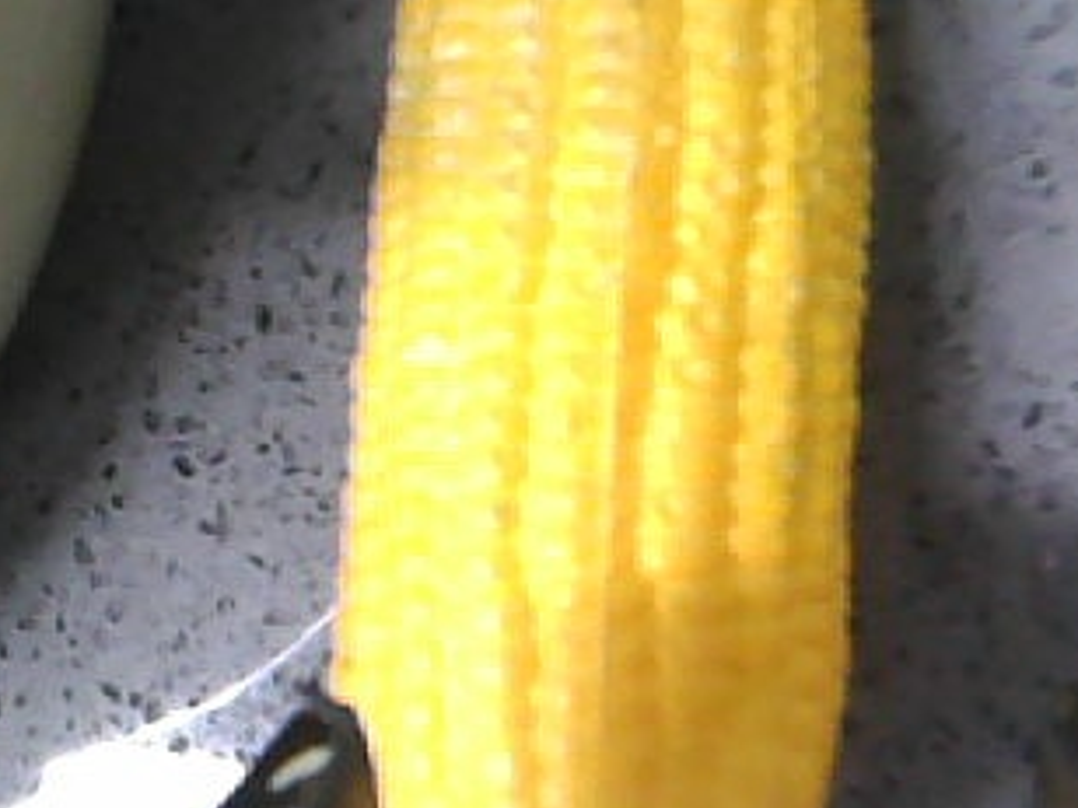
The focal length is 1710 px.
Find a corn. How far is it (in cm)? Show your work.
Location: (607, 404)
Edges: (375, 224), (861, 247)
Size in pixels = sqrt((861 - 375)^2 + (247 - 224)^2) = 487 px
Real size: about 4.5 cm
Depth = focal length * real size / size in pixels = 1710 * 4.5 / 487 = 15.8 cm
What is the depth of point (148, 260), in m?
0.206
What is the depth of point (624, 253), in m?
0.147
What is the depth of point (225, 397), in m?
0.200
